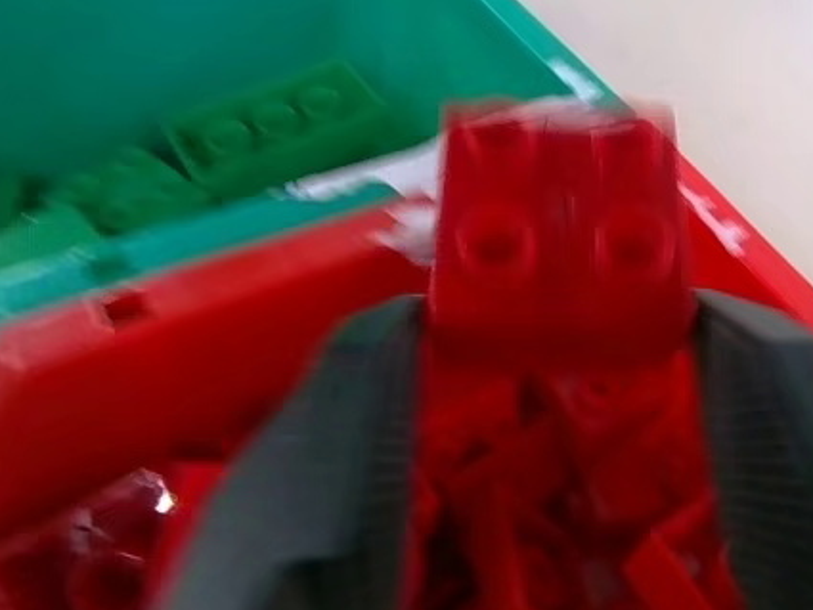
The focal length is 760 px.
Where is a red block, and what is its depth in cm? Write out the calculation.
Location: (561, 249)
Endpoints: (437, 234), (683, 227)
Apparent size = sqrt((683 - 437)**2 + (234 - 227)**2) = 246 px
True size ~ 3.1 cm
Depth = focal length * true size / apparent size = 760 * 3.1 / 246 = 9.6 cm
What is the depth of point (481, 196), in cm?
9.7
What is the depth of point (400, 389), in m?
0.077
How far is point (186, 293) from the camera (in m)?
0.122
